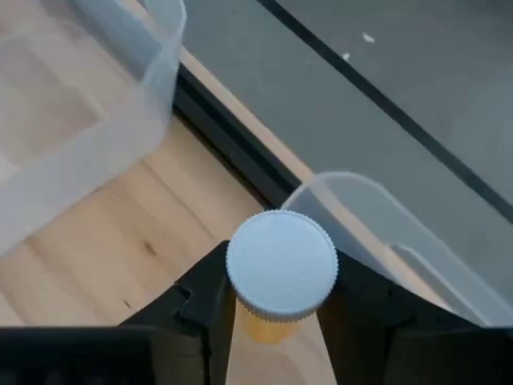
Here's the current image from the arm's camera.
the medicine bottle how wide
No need to be exact. Write numbers in words.
twenty-five millimetres
